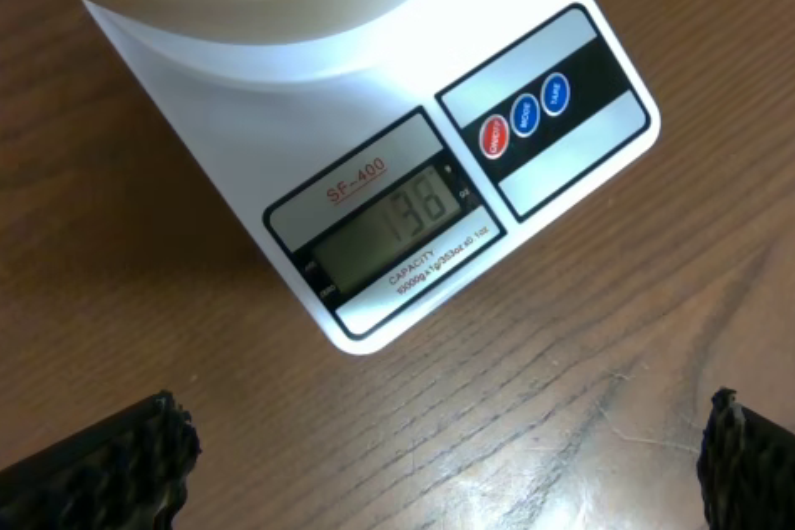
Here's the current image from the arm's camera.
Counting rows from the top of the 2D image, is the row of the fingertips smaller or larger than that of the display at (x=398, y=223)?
The row number is larger for the fingertips.
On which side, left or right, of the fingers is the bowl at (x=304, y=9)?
It's left for the bowl at (x=304, y=9).
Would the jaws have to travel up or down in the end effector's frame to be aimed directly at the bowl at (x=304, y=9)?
Shift up.
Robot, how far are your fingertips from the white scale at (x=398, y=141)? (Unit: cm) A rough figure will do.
The gap is 12 centimeters.
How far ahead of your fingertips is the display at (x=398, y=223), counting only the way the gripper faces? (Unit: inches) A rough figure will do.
Close to 4 inches.
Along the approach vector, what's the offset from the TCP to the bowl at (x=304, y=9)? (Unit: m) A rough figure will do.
Still 0.05 meters.
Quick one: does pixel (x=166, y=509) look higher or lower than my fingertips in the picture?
In the picture, pixel (x=166, y=509) appears lower than the fingertips.
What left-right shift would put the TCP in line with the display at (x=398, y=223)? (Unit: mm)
Looks like 18 millimeters left.
